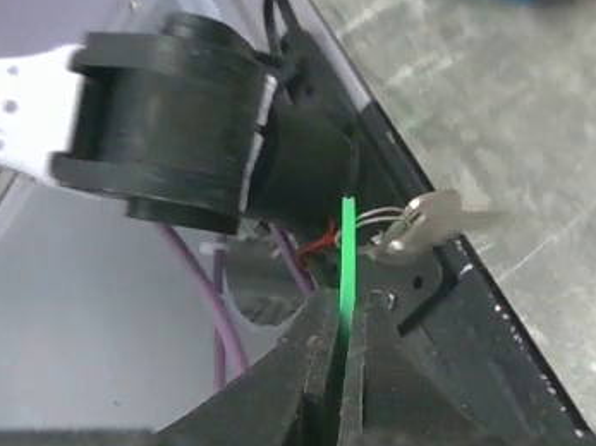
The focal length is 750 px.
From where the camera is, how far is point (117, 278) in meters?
0.57

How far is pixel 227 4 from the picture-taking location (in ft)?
1.72

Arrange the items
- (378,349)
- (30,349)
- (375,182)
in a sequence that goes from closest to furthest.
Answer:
1. (378,349)
2. (375,182)
3. (30,349)

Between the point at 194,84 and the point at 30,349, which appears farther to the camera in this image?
the point at 30,349

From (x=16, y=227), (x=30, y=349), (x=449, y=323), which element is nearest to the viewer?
(x=449, y=323)

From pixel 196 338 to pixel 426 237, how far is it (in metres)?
0.20

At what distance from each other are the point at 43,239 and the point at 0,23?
0.596 ft

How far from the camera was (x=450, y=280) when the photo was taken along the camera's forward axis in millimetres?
347

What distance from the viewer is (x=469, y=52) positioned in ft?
1.19

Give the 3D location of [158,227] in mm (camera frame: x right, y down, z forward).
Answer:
(-95, 3, 531)

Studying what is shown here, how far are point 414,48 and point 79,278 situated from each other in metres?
0.35

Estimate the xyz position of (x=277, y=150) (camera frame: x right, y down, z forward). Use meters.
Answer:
(-0.009, -0.034, 0.352)

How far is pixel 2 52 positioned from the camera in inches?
25.03

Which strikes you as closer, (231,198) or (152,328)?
(231,198)

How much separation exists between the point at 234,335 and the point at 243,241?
0.187 feet

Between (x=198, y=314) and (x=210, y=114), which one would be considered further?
(x=198, y=314)

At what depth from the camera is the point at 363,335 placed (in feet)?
0.37

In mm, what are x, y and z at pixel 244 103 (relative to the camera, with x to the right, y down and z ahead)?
(-22, -50, 318)

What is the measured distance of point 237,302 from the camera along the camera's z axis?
457 mm

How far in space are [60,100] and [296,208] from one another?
11.9 cm

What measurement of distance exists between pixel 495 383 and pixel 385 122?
0.495ft

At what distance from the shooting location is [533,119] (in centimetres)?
33.1

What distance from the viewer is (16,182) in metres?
0.73
